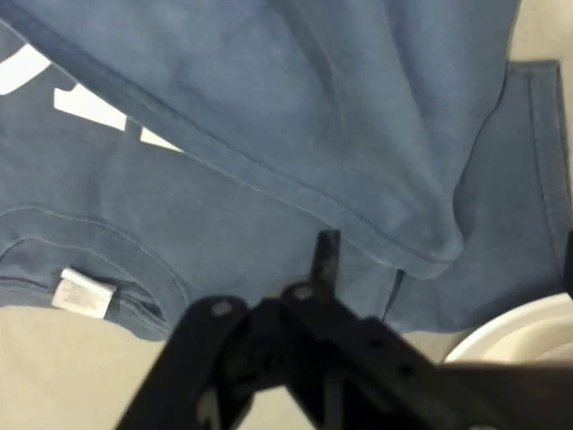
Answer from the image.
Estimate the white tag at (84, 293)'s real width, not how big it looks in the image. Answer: 35 mm.
